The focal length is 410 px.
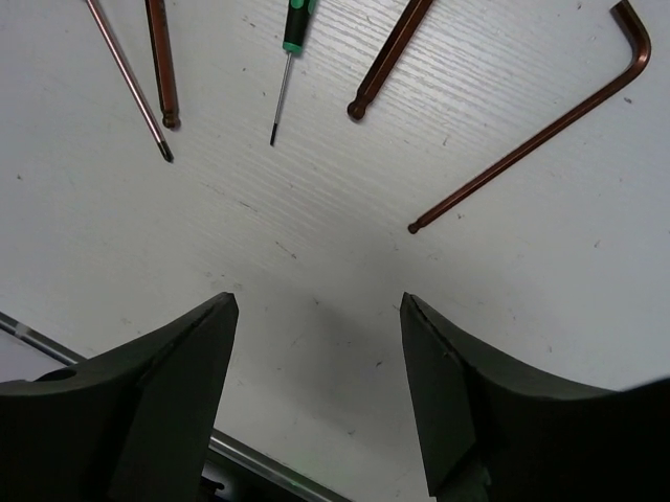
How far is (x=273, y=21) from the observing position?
0.216 m

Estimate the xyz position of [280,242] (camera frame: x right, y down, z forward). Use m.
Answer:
(-0.033, -0.009, 0.247)

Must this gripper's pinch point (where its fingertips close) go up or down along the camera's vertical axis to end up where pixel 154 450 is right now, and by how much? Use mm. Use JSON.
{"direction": "down", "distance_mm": 23}

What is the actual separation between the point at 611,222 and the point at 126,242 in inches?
11.28

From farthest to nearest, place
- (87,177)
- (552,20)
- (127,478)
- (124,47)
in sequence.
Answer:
(87,177), (124,47), (552,20), (127,478)

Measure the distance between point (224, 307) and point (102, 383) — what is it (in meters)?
0.066

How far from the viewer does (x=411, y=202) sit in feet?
0.756

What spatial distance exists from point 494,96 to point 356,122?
2.87 inches

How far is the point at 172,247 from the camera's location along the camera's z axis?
25.8cm

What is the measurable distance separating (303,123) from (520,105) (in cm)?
11.5

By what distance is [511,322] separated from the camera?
0.789 feet

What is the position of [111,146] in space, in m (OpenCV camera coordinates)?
(-0.135, -0.067, 0.246)

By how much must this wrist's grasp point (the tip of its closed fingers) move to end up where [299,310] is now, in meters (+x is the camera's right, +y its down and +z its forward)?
(-0.016, 0.016, 0.107)

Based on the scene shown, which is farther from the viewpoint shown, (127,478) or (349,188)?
(349,188)

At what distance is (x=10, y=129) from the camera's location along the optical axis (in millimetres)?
252

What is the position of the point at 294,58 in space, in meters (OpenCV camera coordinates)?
(-0.022, -0.107, 0.219)

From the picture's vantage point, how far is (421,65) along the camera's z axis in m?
0.212

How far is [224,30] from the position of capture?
0.220m

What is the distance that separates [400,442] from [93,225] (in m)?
0.246

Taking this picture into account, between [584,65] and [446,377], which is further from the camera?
[584,65]

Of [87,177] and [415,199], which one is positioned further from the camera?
[87,177]

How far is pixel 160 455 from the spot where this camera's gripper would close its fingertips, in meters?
0.075

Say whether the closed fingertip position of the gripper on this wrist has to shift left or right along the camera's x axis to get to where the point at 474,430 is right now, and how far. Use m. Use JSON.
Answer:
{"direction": "right", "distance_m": 0.031}

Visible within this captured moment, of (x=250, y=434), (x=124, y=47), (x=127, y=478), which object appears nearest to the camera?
(x=127, y=478)

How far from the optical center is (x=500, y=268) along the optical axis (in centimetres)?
23.3

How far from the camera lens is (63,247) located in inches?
10.57

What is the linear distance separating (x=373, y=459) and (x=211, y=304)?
0.204m
